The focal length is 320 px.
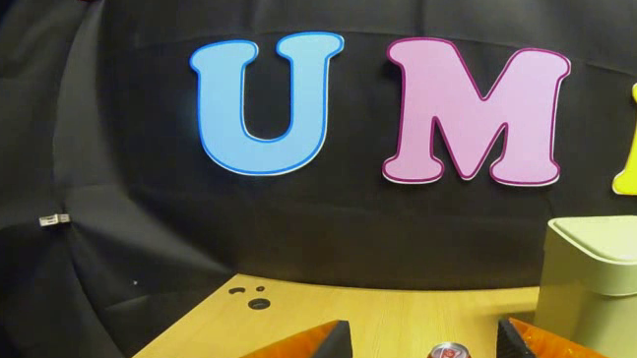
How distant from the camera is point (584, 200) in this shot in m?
0.484

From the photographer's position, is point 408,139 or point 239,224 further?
point 239,224

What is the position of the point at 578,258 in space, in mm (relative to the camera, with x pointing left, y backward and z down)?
(-282, -259, 106)

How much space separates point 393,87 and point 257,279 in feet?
2.161

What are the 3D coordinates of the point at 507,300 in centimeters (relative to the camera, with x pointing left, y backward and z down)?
(-41.7, -59.7, 33.2)

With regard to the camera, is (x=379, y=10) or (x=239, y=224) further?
(x=239, y=224)

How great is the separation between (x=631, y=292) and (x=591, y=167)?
402mm

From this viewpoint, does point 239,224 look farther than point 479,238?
Yes

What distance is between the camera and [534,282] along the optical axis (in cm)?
59.0

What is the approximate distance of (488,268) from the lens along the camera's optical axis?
2.000 feet

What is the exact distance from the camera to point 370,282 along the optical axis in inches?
27.71

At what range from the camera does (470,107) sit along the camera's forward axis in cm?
51.9

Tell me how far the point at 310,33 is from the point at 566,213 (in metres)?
0.674

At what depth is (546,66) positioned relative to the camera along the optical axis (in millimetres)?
455

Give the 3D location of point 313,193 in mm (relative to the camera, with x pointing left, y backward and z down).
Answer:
(11, -656, 33)

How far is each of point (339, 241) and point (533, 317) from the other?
468 millimetres

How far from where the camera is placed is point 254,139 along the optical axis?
64.3cm

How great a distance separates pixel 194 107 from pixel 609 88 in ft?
2.935

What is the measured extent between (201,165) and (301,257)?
1.075 ft

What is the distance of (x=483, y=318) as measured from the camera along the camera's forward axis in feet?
1.807

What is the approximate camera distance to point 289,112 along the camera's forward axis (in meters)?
0.615
